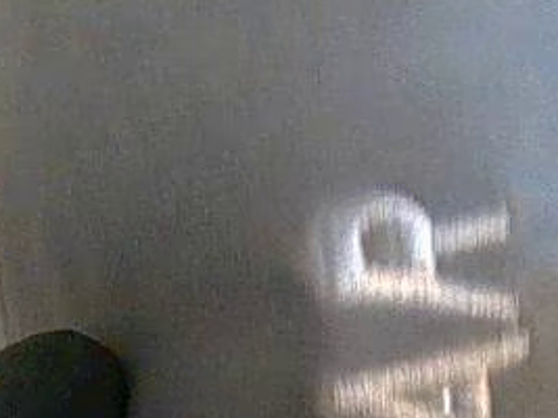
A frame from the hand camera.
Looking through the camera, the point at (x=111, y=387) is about 9.9 cm away.
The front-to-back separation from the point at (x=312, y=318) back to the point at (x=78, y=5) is 4.0 cm.
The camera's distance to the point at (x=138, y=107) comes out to 12.0 cm.
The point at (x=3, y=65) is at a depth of 13.9 cm.
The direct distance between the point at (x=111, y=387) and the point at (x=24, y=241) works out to 3.2 cm.
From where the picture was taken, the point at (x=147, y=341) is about 10.4 cm away.
